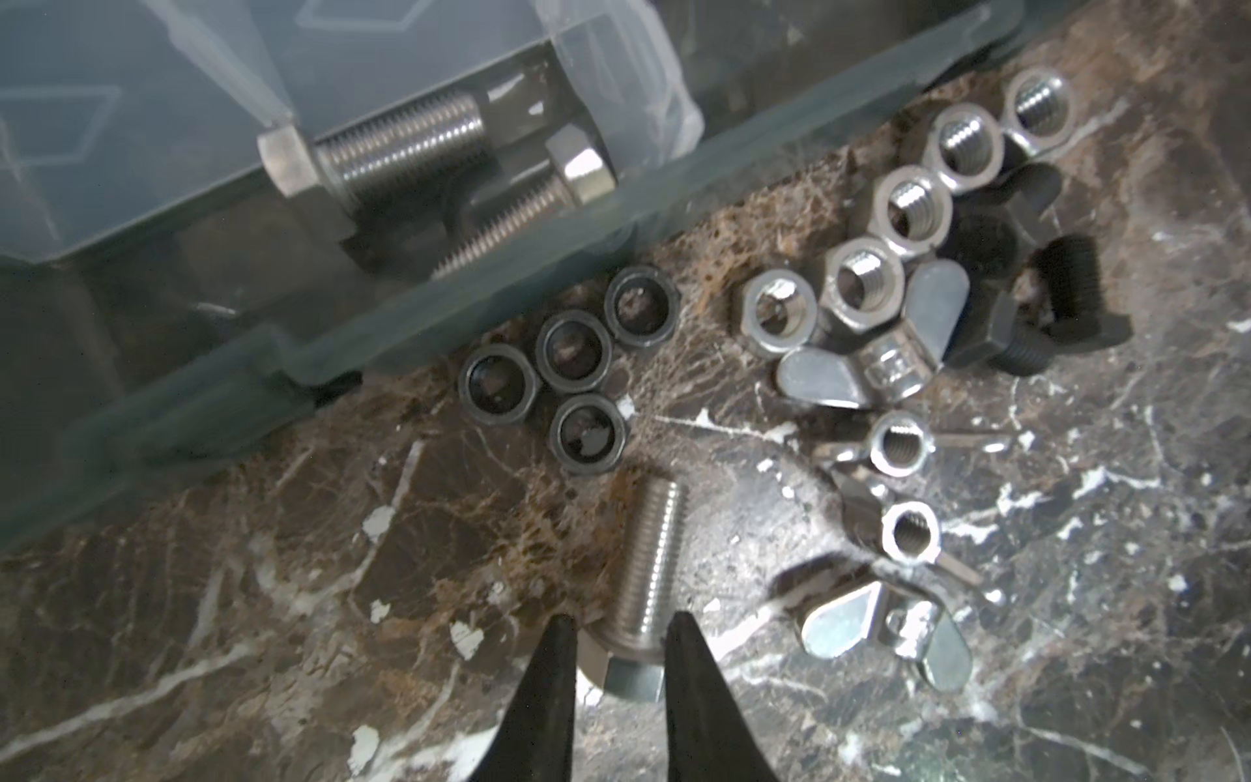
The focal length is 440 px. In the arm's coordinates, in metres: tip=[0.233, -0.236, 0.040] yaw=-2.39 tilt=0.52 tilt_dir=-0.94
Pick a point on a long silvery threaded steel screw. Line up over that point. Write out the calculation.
Long silvery threaded steel screw: at (646, 562)
Going straight down, the gripper lands at: (611, 599)
Offset right in the picture ~ 0.009 m
Offset up in the picture ~ 0.009 m
Picture right, in the arm's axes = (cos(yaw), sin(yaw)) = (cos(-2.39), sin(-2.39)) = (-0.731, -0.683)
Picture up, in the arm's axes = (-sin(yaw), cos(yaw)) = (0.683, -0.731)
Move = offset right * picture right + offset up * picture up = 0.009 * (-0.731, -0.683) + 0.009 * (0.683, -0.731) = (0.000, -0.013) m
Goal = tip + move = (0.233, -0.236) + (0.000, -0.013) = (0.233, -0.249) m
Length of the move = sqrt(0.000**2 + (-0.013)**2) = 0.013 m
Lined up to begin with (within 0.02 m)? 0.013 < 0.02, so yes
